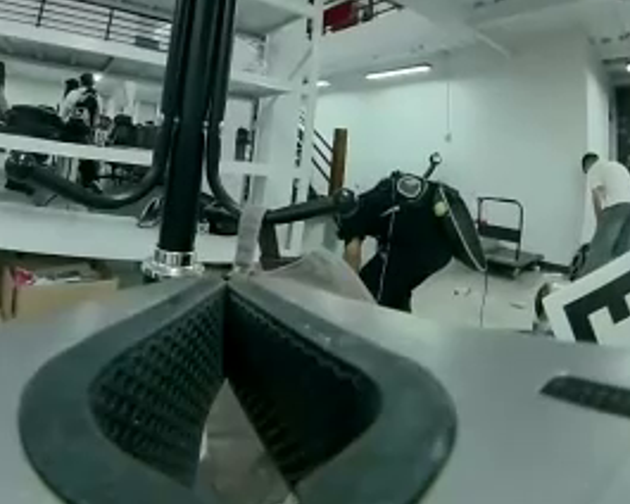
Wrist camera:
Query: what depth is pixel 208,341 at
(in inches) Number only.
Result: 4.2
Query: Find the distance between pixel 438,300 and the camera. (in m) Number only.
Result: 3.139
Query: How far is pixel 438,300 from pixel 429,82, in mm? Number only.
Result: 2947
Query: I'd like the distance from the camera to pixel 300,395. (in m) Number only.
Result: 0.093
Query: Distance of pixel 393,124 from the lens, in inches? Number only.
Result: 193.2
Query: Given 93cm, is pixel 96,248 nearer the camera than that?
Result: no
